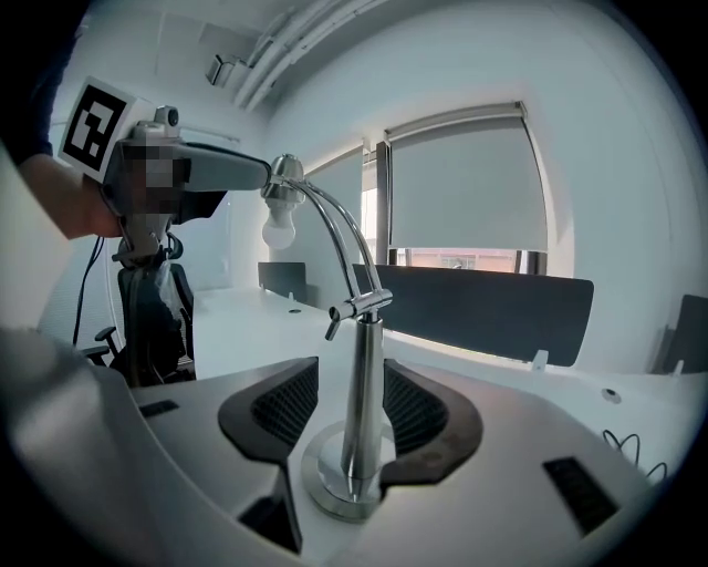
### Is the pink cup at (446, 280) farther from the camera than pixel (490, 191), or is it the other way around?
No pink cup in view, so I can't say.

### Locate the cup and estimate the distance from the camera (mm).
The camera can't see the cup from here.

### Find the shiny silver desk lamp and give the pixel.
(366, 343)

